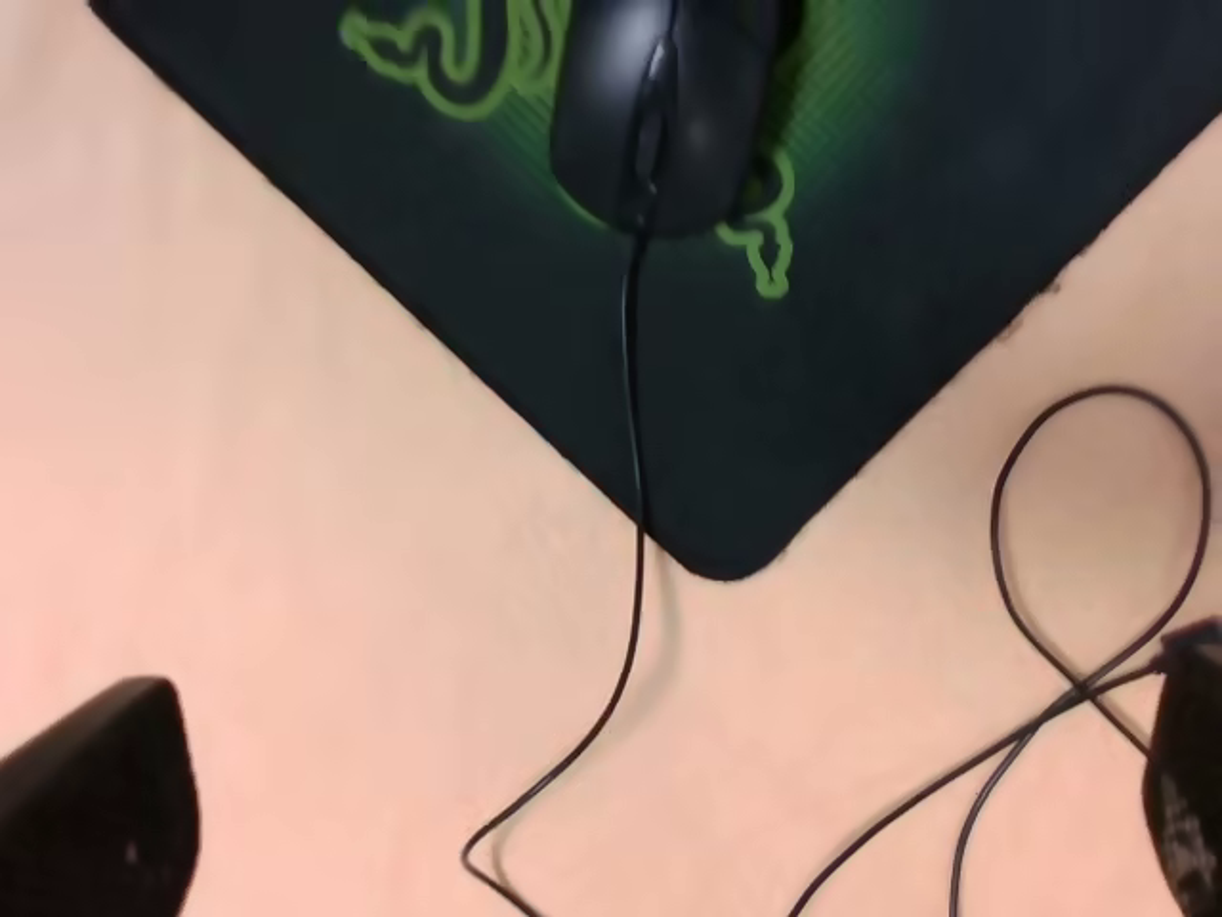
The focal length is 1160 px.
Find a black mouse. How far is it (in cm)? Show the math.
Pixel: (663, 77)
Endpoints: (555, 97), (758, 123)
Size in pixels = √((758 − 555)² + (123 − 97)²) = 205 px
Real size ≈ 5.7 cm
Depth = focal length × real size ÷ size in pixels = 1160 × 5.7 ÷ 205 = 32.3 cm
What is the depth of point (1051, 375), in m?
0.35
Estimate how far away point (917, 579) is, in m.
0.37
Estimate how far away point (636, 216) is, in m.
0.34
